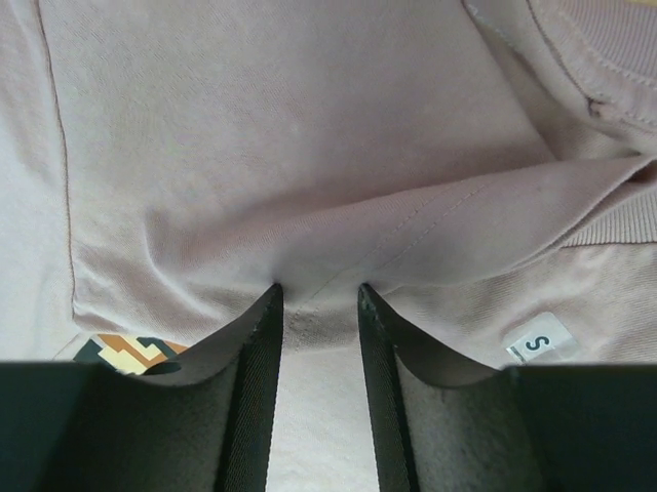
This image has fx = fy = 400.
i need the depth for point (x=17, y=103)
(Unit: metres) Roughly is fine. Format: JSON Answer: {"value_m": 0.14}
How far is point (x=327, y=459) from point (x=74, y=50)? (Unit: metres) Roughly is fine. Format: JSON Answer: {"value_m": 0.21}
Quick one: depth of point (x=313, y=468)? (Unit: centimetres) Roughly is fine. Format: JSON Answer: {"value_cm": 22}
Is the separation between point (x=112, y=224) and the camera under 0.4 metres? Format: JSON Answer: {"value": true}
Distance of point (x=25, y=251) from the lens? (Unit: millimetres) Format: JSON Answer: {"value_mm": 182}
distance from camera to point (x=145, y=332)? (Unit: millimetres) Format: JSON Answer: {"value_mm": 176}
